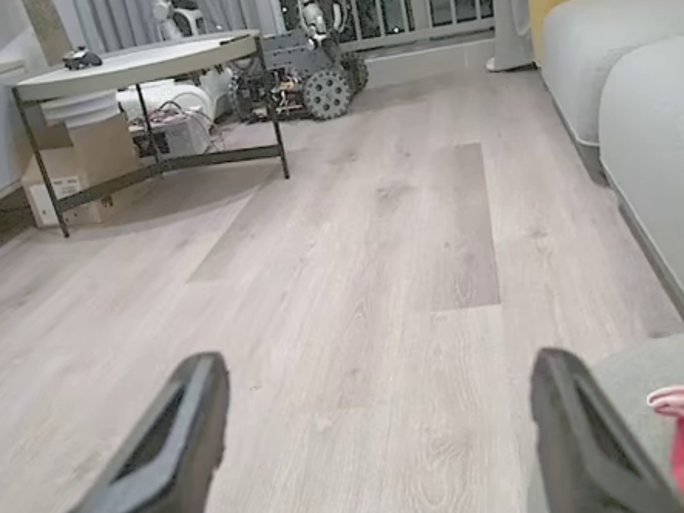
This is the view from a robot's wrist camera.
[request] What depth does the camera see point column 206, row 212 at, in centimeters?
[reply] ~227 centimeters
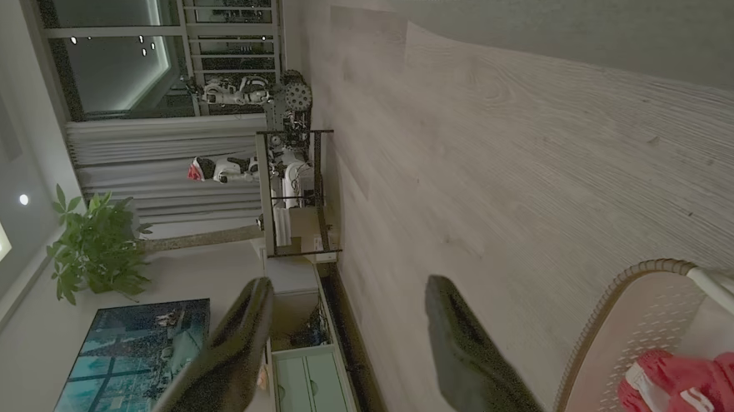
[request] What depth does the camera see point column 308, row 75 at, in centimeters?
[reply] ~311 centimeters
